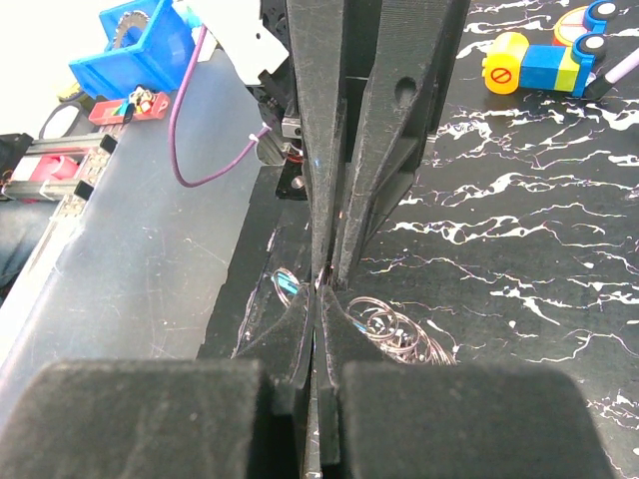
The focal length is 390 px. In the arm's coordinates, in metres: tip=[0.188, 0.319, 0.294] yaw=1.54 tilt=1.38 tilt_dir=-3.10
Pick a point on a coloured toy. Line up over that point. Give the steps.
Coloured toy: at (539, 66)
Where the gripper would land: (421, 395)
Offset right in the picture ≈ 0.178 m
Offset up in the picture ≈ 0.323 m
Picture right, in the arm's axes = (cos(yaw), sin(yaw)) = (cos(1.54), sin(1.54)) = (0.031, 1.000)
Picture up, in the arm's axes = (-sin(yaw), cos(yaw)) = (-1.000, 0.031)
Move = offset right · picture right + offset up · picture up = 0.178 · (0.031, 1.000) + 0.323 · (-1.000, 0.031) = (-0.317, 0.188) m
New position = tip + move = (0.188, 0.319) + (-0.317, 0.188) = (-0.129, 0.507) m
Distance to move = √((-0.317)² + 0.188²) = 0.369 m
Lined up to begin with (within 0.02 m)? 0.369 ≥ 0.02, so no
